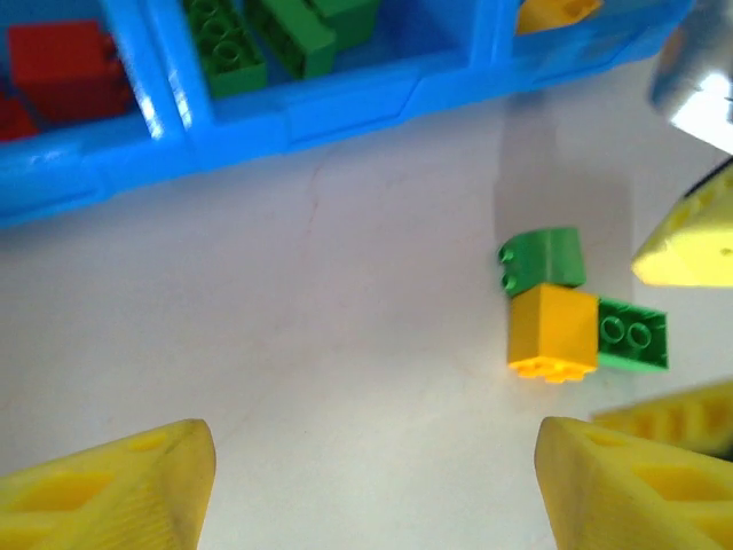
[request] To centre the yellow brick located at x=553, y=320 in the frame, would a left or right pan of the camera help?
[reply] right
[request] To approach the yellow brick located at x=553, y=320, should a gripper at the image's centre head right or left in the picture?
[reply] right
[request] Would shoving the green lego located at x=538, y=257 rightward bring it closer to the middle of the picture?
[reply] no
